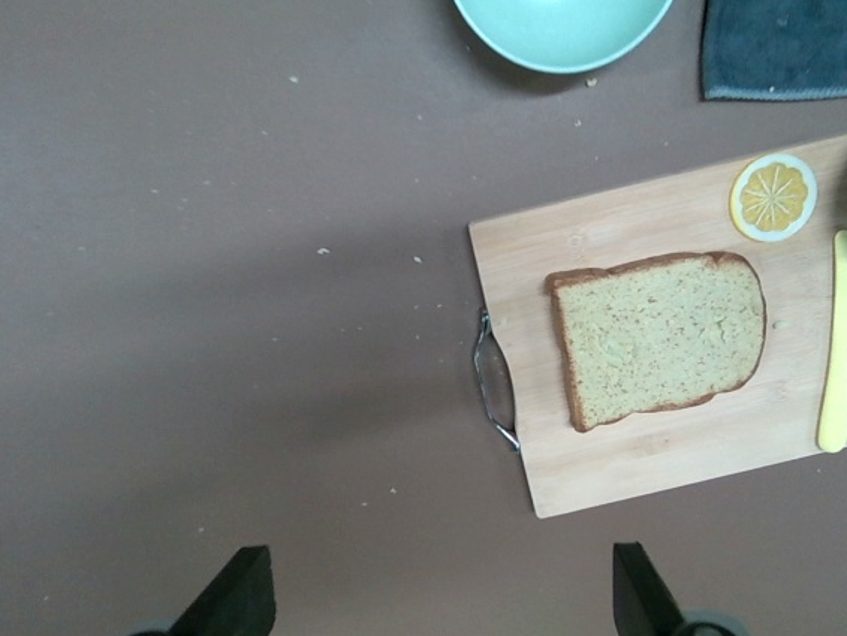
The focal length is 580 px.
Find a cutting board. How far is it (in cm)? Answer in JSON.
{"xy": [759, 425], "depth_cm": 44.7}
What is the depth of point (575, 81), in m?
0.371
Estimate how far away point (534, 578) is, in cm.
48.9
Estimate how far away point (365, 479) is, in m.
0.451
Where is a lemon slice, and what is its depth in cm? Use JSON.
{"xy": [775, 190], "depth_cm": 38.8}
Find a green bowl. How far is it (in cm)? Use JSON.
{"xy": [554, 26], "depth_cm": 34.8}
